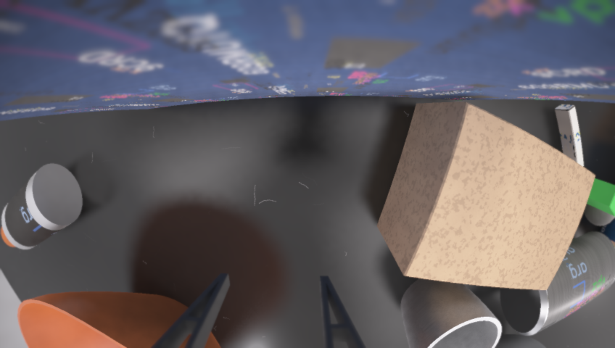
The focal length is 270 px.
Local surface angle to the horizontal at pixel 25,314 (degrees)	72
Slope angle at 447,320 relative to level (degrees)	89
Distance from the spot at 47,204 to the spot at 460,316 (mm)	291
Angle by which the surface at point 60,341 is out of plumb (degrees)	29
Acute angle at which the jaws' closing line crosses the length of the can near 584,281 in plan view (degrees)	7
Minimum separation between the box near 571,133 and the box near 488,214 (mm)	34
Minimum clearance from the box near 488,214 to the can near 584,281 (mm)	4
